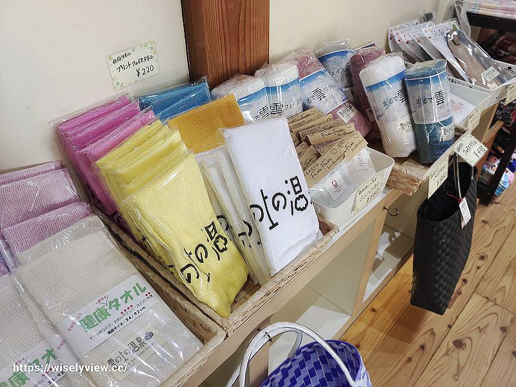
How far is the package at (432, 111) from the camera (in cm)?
80.7
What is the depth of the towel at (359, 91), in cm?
89.8
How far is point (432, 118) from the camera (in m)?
0.761
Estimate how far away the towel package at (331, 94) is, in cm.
82.6
